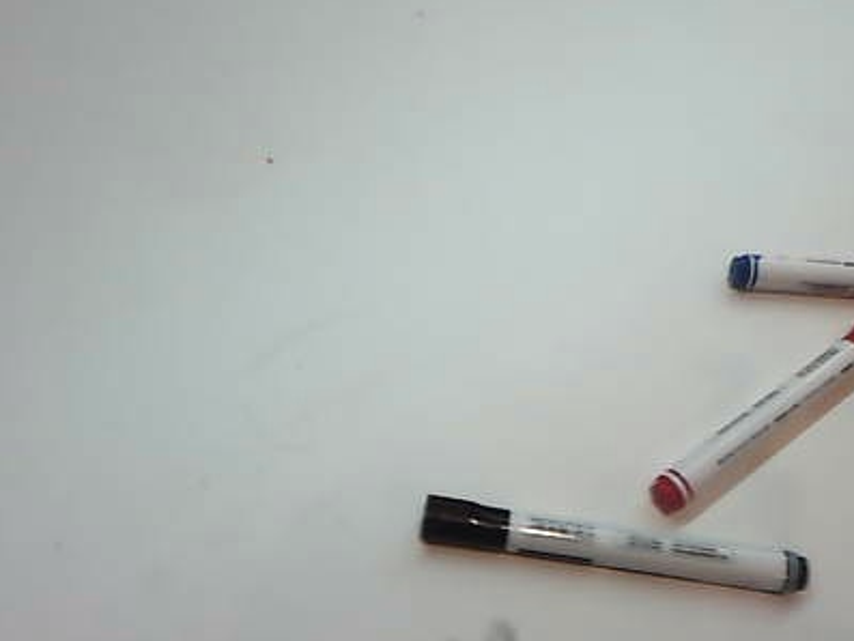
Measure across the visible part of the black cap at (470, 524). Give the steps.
Physical size ≈ 3.0 cm
Endpoints: (424, 518), (507, 529)
Size in the image = √((507 − 424)² + (529 − 518)²) = 84 px
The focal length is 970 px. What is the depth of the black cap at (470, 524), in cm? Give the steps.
Distance from the camera = focal length × physical size / size in the image = 970 × 3.0 / 84 = 34.6 cm
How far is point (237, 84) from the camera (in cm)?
45.1
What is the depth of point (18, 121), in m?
0.421
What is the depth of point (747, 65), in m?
0.513
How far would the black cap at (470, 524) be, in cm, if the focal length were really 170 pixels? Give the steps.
Distance from the camera = focal length × physical size / size in the image = 170 × 3.0 / 84 = 6.1 cm
